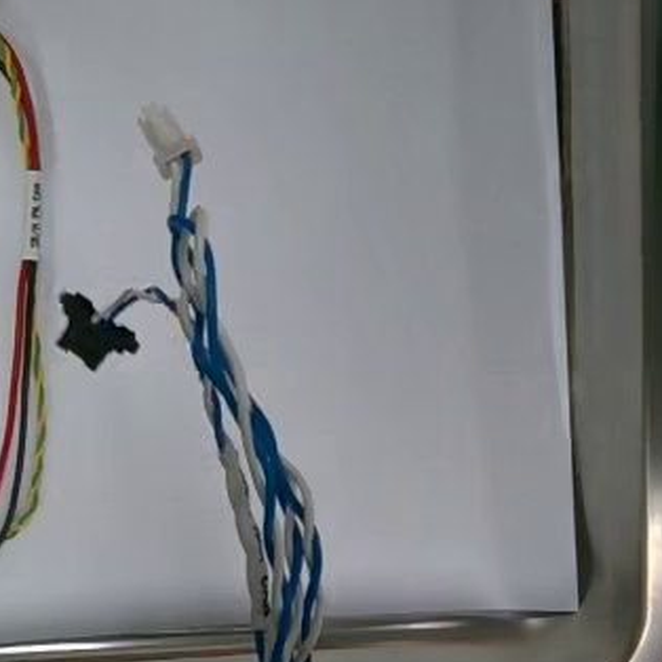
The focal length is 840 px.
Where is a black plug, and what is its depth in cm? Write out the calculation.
Pixel: (89, 336)
Edges: (78, 355), (108, 312)
Size in pixels = sqrt((108 - 78)^2 + (355 - 312)^2) = 52 px
Actual size: about 1.5 cm
Distance = focal length * actual size / size in pixels = 840 * 1.5 / 52 = 24.2 cm
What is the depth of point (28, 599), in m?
0.251
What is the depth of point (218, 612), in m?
0.250
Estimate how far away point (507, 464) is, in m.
0.233
